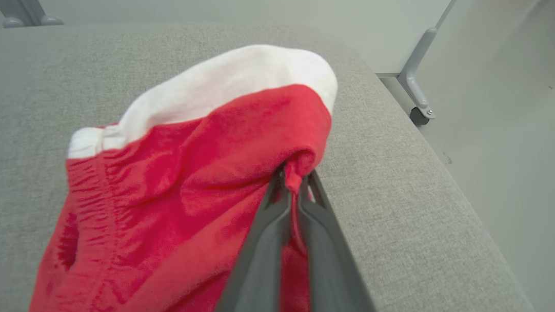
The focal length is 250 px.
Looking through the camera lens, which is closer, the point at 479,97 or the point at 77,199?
the point at 77,199

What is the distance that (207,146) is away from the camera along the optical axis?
0.433ft

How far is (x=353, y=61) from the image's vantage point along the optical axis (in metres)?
0.302

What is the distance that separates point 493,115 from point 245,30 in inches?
36.68

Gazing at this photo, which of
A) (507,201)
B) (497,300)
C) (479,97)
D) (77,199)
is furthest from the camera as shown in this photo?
(479,97)

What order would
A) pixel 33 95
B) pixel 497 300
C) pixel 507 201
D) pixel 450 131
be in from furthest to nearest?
pixel 450 131 > pixel 507 201 > pixel 33 95 > pixel 497 300

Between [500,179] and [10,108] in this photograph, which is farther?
[500,179]

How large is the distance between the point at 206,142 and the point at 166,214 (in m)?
0.044

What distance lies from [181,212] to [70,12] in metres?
0.608

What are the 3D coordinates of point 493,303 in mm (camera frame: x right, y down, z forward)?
(143, 98, 160)

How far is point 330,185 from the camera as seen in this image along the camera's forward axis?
0.191 meters

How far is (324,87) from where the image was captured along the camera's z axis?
0.133 m

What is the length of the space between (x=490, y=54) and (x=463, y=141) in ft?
2.093

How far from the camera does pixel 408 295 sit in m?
0.157

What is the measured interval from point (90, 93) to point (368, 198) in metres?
0.233

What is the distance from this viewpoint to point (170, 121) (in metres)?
0.143

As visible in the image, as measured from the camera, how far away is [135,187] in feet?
0.451

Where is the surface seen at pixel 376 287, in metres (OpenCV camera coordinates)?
(0.061, 0.082, 0.157)

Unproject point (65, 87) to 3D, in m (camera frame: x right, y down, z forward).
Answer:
(-0.169, -0.054, 0.200)

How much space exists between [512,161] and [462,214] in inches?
29.05

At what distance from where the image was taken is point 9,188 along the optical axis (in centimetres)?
15.0

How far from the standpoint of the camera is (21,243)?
13.6cm

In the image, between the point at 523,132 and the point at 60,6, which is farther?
the point at 523,132
